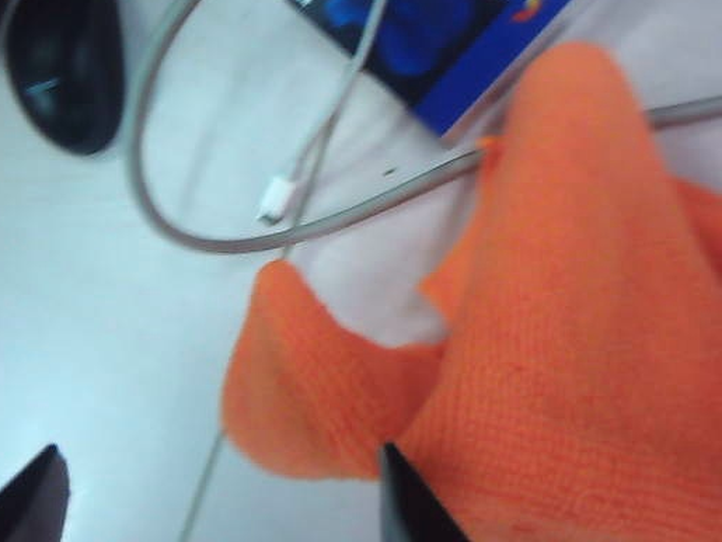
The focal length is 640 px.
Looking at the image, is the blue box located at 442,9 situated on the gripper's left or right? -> right
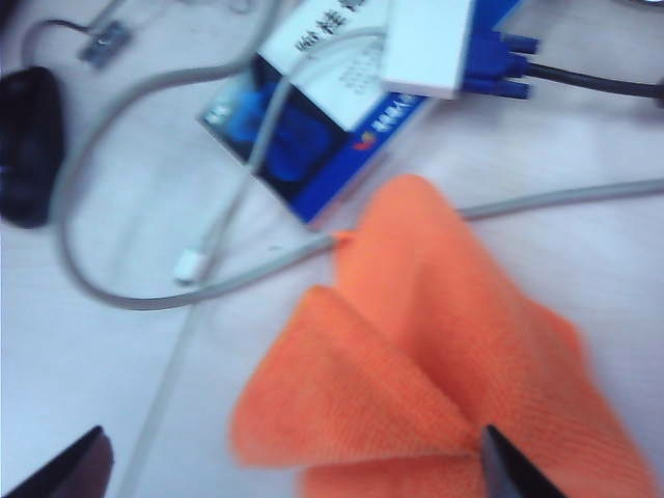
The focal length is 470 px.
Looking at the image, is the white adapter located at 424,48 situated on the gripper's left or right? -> right
